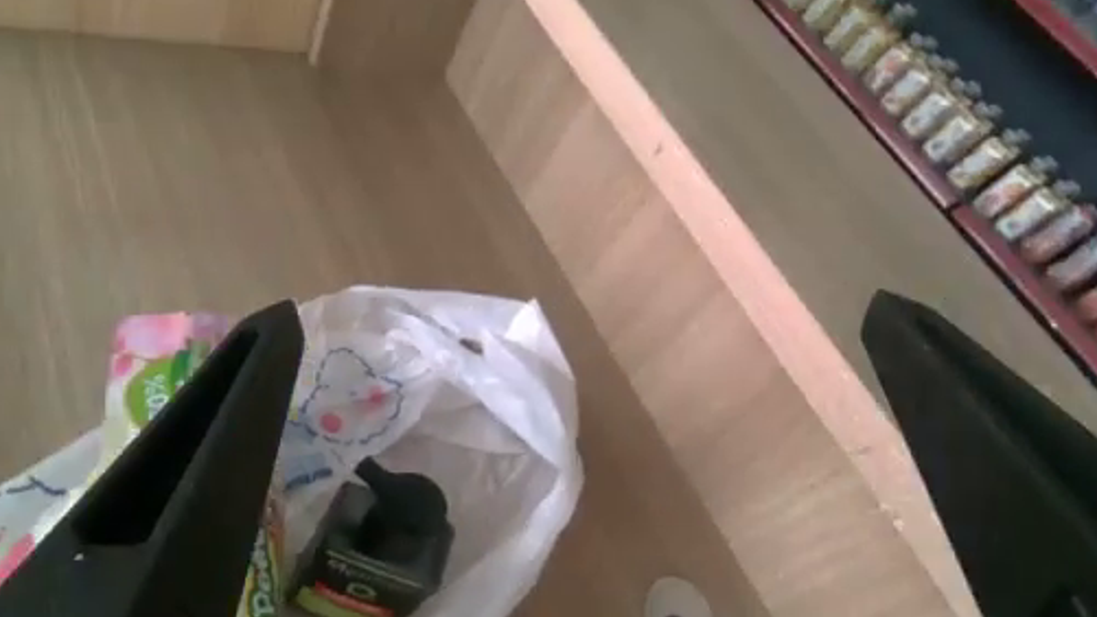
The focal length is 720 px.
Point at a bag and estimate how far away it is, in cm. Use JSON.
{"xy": [460, 403], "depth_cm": 47.7}
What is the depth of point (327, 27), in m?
0.637
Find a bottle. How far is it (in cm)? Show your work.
Pixel: (373, 545)
Endpoints: (323, 523), (441, 581)
Span in the image = √((441 − 323)² + (581 − 523)²) = 131 px
Actual span ≈ 6.0 cm
Depth = focal length × actual span / span in the image = 720 × 6.0 / 131 = 33.0 cm
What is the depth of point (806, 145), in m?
0.347
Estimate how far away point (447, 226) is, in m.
0.591
